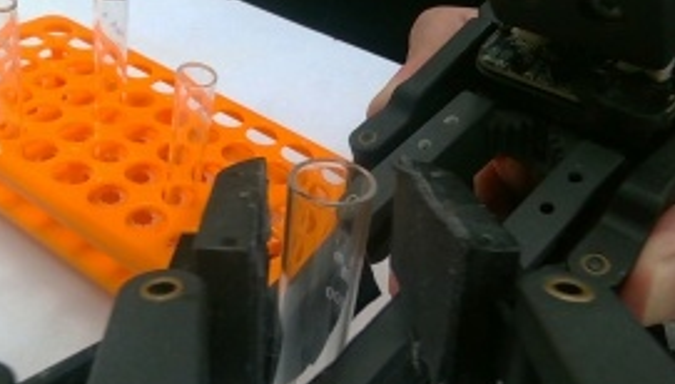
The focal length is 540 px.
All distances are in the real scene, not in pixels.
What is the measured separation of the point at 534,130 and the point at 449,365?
0.087 metres

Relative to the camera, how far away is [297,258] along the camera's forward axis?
0.305 ft

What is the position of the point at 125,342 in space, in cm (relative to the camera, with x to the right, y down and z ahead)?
(-2.4, 1.7, 6.0)

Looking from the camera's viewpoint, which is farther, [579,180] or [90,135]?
[90,135]

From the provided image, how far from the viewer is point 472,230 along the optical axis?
0.265 feet

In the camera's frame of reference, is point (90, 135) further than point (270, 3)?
No

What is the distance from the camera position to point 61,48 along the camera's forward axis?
308 millimetres

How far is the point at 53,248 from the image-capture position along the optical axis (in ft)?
0.778

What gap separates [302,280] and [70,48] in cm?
28.2

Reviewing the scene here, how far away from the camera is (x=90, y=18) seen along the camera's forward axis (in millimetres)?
443

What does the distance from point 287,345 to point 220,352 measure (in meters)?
0.032

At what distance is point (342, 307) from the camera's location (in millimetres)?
109

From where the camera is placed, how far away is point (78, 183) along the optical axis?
240 mm

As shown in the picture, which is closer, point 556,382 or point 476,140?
point 556,382

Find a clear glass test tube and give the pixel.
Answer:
(322, 260)

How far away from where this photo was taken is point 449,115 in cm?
15.2

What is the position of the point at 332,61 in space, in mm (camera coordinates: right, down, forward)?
(-5, -115, 479)
